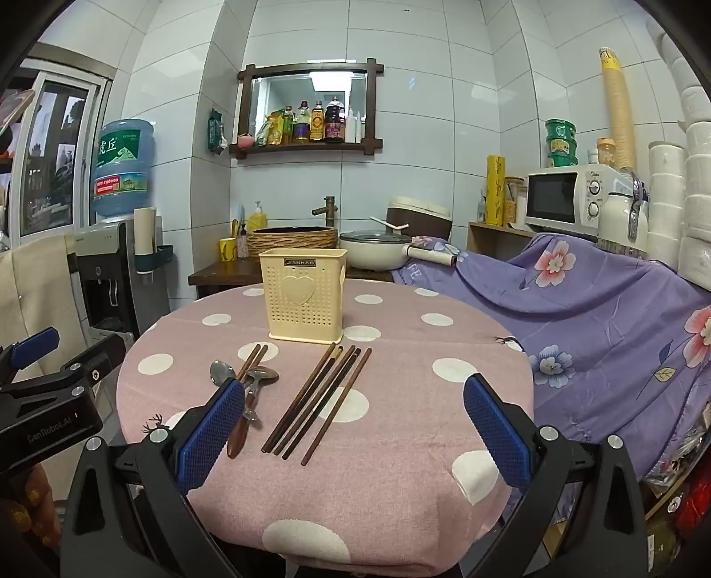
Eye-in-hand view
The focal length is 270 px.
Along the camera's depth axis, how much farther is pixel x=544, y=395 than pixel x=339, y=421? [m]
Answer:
Depth difference is 0.251 m.
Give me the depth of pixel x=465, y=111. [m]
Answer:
Somewhere near 1.162 m.
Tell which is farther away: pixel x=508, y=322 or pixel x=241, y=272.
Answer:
Pixel x=241, y=272 is further.
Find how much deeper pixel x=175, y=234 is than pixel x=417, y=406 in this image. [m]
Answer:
Close to 0.617 m.
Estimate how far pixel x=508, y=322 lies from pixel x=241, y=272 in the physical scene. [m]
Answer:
Roughly 0.945 m.
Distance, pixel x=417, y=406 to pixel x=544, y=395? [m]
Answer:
It's about 0.474 m.
